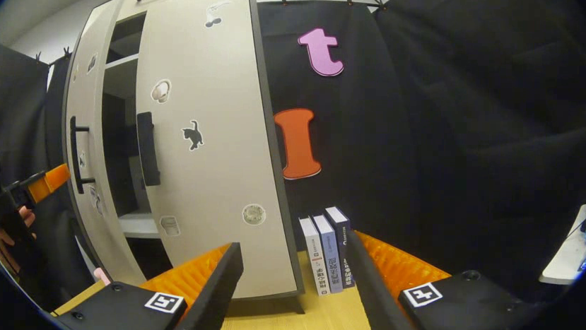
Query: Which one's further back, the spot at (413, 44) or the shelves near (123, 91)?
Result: spot at (413, 44)
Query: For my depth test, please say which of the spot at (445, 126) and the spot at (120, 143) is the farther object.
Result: spot at (445, 126)
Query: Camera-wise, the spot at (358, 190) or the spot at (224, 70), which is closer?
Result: spot at (224, 70)
